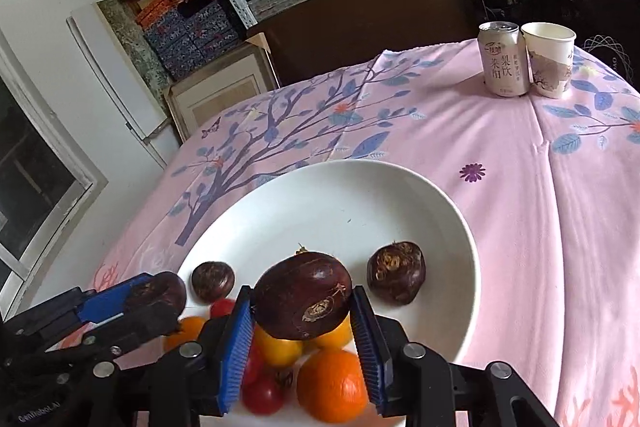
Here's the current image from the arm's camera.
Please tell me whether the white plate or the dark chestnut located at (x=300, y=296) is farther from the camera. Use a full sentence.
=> Of the pair the white plate and the dark chestnut located at (x=300, y=296), the one farther out is the white plate.
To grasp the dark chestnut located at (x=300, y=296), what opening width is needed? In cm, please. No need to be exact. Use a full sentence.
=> In reality, the dark chestnut located at (x=300, y=296) is 4 centimetres wide.
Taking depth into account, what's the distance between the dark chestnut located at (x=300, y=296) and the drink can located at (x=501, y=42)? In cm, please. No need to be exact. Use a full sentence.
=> Between the dark chestnut located at (x=300, y=296) and the drink can located at (x=501, y=42), the distance is 36 centimetres.
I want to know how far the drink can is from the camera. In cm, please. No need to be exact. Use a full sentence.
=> The distance from the camera to the drink can is 24 centimetres.
